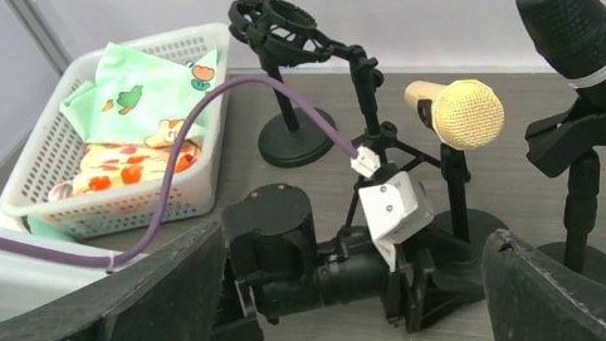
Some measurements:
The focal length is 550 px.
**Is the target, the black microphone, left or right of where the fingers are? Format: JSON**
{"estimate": "right"}

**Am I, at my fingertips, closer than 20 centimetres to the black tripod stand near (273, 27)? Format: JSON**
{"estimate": false}

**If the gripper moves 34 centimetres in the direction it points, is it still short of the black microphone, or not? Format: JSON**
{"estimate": false}

